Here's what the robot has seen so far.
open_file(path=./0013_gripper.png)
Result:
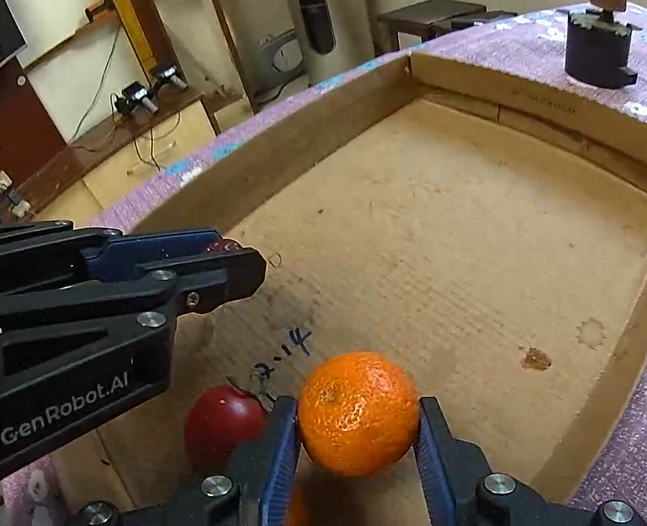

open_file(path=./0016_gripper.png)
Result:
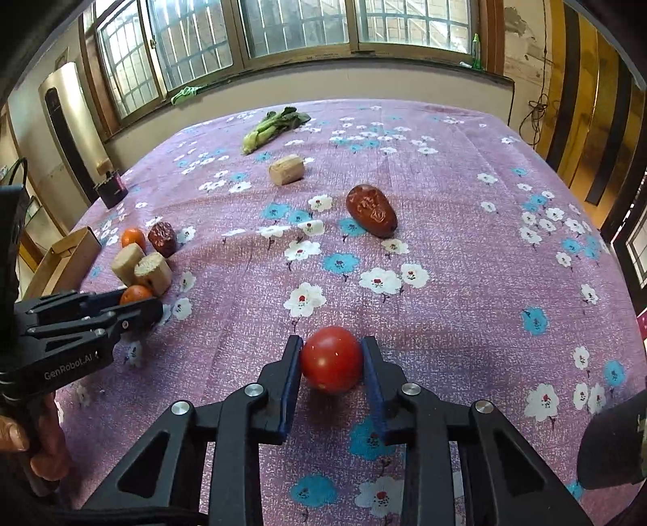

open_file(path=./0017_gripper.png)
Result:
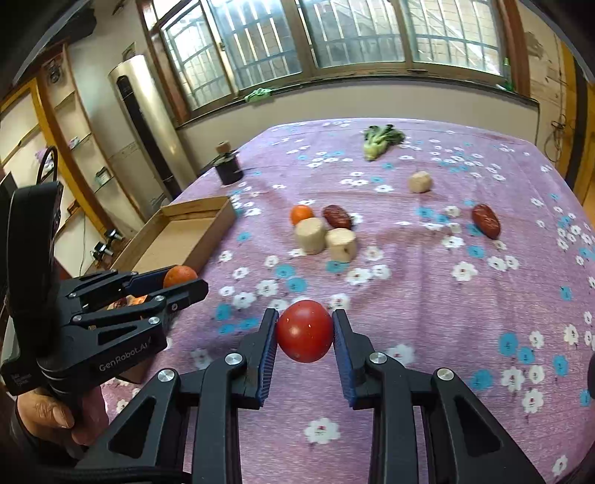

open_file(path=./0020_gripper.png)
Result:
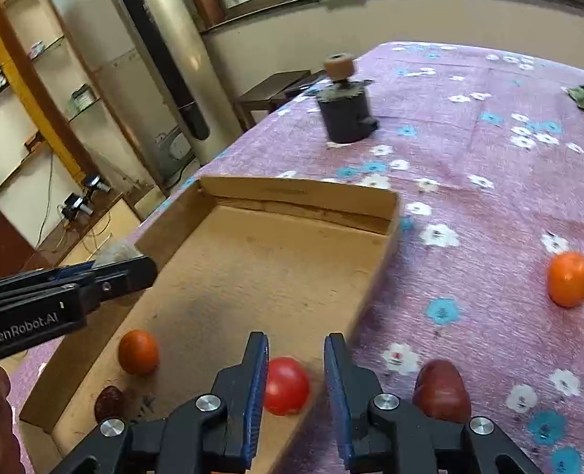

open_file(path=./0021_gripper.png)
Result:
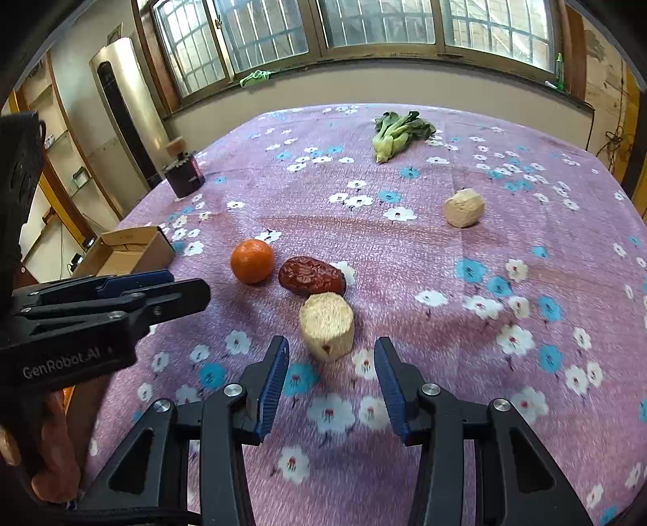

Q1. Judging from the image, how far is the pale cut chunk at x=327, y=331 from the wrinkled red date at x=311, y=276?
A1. 4.0 cm.

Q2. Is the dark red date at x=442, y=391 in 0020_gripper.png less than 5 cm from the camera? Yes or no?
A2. No.

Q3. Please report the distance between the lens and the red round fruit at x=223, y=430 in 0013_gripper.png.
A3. 12.0 cm.

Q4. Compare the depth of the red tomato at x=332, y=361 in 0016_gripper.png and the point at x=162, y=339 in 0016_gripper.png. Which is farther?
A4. The point at x=162, y=339 in 0016_gripper.png.

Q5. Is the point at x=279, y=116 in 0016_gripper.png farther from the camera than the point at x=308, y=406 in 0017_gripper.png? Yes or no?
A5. Yes.

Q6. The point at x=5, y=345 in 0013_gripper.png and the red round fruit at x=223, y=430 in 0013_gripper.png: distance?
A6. 7.4 cm.

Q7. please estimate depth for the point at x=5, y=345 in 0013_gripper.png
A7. 6.5 cm.

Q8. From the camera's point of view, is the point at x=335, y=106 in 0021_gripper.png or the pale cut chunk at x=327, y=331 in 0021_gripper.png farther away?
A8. The point at x=335, y=106 in 0021_gripper.png.

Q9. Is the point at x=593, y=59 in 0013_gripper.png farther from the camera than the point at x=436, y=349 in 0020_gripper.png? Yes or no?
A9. Yes.

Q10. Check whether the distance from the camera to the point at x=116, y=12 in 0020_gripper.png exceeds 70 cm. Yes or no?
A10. Yes.

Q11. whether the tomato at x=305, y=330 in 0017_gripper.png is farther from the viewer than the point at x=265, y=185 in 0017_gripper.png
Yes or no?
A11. No.

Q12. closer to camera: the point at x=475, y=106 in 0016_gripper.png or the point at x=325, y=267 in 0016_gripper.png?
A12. The point at x=325, y=267 in 0016_gripper.png.

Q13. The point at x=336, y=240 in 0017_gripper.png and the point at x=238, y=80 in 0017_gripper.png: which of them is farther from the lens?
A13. The point at x=238, y=80 in 0017_gripper.png.

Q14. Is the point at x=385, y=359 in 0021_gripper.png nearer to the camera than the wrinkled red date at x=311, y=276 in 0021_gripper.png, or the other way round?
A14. The point at x=385, y=359 in 0021_gripper.png.

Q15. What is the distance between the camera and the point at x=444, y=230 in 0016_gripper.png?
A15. 18.0 cm.

